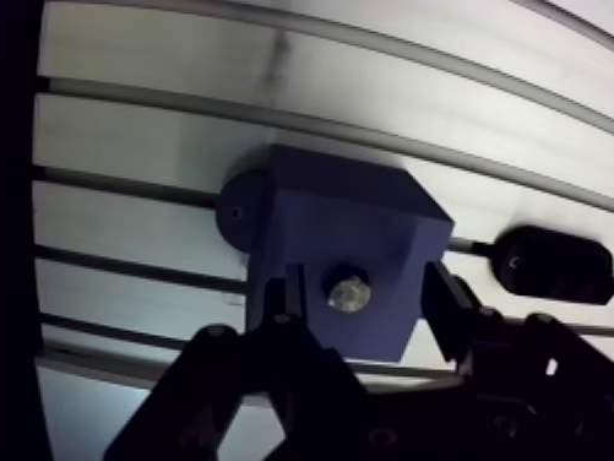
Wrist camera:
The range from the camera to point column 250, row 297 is 208 millimeters.
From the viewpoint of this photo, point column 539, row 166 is 256 millimeters away.
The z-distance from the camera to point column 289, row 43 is 216 millimeters.
